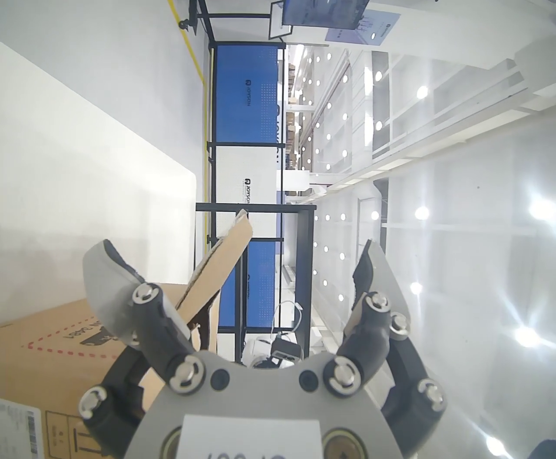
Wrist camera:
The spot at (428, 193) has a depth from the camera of 445.0 cm.
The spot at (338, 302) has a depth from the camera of 598.5 cm.
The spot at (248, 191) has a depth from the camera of 319.3 cm.
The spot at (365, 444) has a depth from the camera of 4.6 cm.
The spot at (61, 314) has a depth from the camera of 20.6 cm.
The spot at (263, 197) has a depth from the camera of 320.2 cm.
